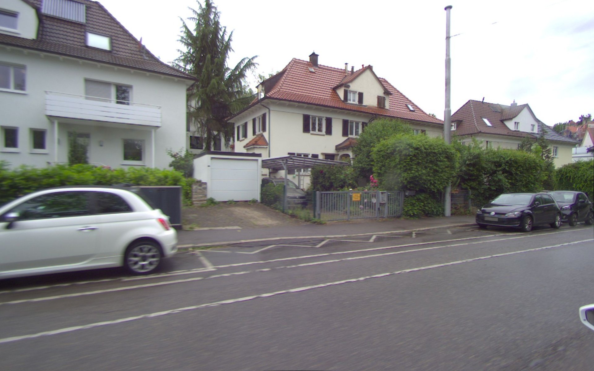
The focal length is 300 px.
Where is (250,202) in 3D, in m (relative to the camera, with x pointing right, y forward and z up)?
(-2.38, 14.93, -0.71)

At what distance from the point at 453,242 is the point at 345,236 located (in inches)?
119

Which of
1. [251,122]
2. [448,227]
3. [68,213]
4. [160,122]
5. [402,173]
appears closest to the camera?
[68,213]

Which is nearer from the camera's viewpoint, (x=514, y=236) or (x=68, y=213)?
(x=68, y=213)

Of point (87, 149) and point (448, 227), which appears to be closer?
point (448, 227)

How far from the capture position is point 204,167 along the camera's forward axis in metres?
14.3

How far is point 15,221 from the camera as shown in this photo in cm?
447

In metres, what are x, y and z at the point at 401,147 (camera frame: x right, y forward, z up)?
(4.46, 13.30, 1.68)

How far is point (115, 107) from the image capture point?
15.0 m

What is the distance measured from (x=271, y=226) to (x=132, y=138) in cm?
1167

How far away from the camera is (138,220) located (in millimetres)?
5300

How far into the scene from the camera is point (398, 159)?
44.2ft

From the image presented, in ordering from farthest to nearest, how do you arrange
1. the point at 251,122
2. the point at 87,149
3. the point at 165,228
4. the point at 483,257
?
the point at 251,122 → the point at 87,149 → the point at 483,257 → the point at 165,228

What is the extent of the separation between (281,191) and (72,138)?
32.4 feet

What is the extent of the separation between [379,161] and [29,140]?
16.6 m

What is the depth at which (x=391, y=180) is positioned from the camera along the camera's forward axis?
13.9 m

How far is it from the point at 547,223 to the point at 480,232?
387 centimetres

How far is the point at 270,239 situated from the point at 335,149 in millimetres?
16756

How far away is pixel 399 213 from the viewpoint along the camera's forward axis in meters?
13.9

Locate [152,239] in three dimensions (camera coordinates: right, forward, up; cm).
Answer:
(-255, 528, -86)

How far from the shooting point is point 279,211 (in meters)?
13.0

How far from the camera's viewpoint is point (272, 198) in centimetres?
1487

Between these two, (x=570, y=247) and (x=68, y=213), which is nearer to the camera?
(x=68, y=213)
